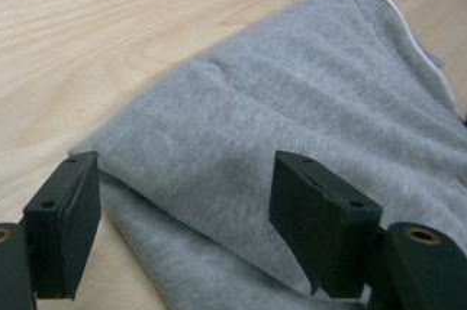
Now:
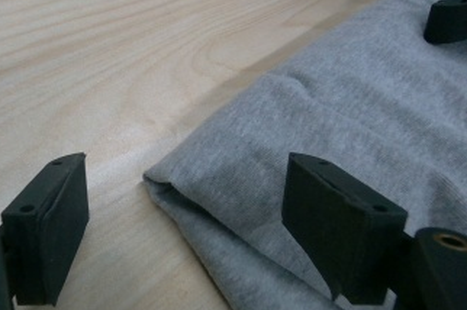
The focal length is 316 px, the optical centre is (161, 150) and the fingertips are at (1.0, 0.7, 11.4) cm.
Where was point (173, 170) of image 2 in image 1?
[86, 146]
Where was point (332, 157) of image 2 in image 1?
[233, 126]
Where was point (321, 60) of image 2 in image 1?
[241, 47]
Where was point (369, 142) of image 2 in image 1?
[268, 116]
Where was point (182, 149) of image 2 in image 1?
[97, 128]
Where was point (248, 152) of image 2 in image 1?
[156, 126]
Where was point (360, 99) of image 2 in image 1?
[273, 81]
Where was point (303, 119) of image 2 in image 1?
[211, 97]
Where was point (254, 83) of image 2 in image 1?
[174, 69]
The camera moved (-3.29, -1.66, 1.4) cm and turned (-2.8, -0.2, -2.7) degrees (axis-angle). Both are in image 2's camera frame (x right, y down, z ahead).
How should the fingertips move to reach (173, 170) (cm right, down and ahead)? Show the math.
In image 1: (86, 146)
Lens distortion: small
Without the rotation = (86, 146) rotated by (2.8, 0.2, 2.7) degrees = (88, 127)
Disparity in x = 88 - 173 = -85 px
Pixels from centre = 88 - 161 = -73 px
Depth = (focal length * move right - pixels from centre * move ahead) / disparity = (316 * (-3.29) - (-73) * 1.4) / (-85) = (-1039.64 - (-102.2)) / (-85) = -937.44 / (-85) = 11.0 cm
Right of the camera = (x - centre x) * depth / focal length = (173 - 161) * 11.0 / 316 = 0.4 cm
Down from the camera = (y - centre y) * depth / focal length = (170 - 150) * 11.0 / 316 = 0.7 cm
Offset = (right, down, depth) - fingertips = (0.4, 0.7, 11.0) - (1.0, 0.7, 11.4) = (-0.6, 0.0, -0.4) cm
Between the fingers? yes
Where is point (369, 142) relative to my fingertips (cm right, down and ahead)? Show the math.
In image 1: (268, 116)
Lens distortion: small
Without the rotation = (268, 116) rotated by (2.8, 0.2, 2.7) degrees = (272, 105)
Disparity in x = 272 - 369 = -97 px
Pixels from centre = 272 - 161 = 111 px
Depth = (focal length * move right - pixels from centre * move ahead) / disparity = (316 * (-3.29) - 111 * 1.4) / (-97) = (-1039.64 - 155.4) / (-97) = -1195.04 / (-97) = 12.3 cm
Right of the camera = (x - centre x) * depth / focal length = (369 - 161) * 12.3 / 316 = 8.1 cm
Down from the camera = (y - centre y) * depth / focal length = (142 - 150) * 12.3 / 316 = -0.3 cm
Offset = (right, down, depth) - fingertips = (8.1, -0.3, 12.3) - (1.0, 0.7, 11.4) = (7.1, -1.0, 0.9) cm
Between the fingers? no
